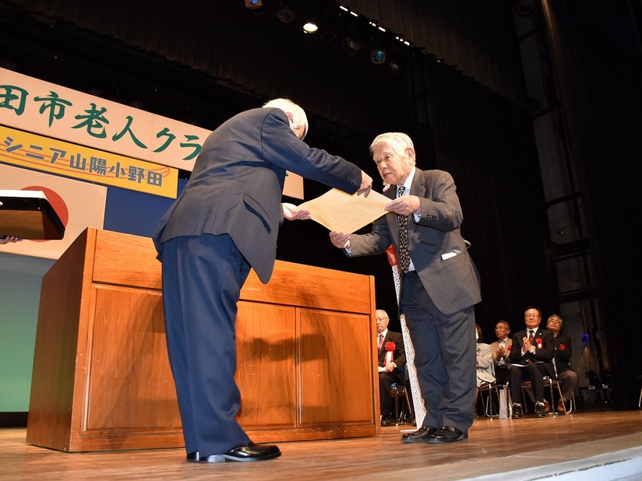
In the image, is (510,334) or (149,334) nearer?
(149,334)

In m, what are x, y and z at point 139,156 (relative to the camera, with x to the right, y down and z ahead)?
(-1.80, -0.83, 5.65)

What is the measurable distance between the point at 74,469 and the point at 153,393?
0.84m

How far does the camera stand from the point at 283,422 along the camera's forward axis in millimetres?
2506

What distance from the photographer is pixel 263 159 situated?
1764 mm

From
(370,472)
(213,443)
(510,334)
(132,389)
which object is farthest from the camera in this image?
(510,334)

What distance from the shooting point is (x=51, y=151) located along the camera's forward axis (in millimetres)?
5218

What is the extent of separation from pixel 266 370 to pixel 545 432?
4.03 feet

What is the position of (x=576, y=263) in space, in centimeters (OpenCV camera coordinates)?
(408, 37, 901)

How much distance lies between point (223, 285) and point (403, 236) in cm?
99

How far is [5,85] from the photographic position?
507 centimetres

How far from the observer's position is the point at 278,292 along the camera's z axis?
2.64m

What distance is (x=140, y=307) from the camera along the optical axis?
229 cm

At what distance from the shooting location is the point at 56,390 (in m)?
2.28

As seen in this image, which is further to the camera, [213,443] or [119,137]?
[119,137]

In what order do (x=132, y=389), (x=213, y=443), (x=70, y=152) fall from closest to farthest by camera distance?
(x=213, y=443), (x=132, y=389), (x=70, y=152)

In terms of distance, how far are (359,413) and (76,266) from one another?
57.9 inches

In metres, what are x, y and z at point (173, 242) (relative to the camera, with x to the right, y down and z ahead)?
(-0.44, 0.01, 1.68)

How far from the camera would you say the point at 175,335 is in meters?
1.64

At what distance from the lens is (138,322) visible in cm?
227

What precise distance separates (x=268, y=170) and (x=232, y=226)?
0.26 m

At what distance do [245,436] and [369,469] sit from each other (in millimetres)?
470

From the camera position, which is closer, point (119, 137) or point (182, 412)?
point (182, 412)
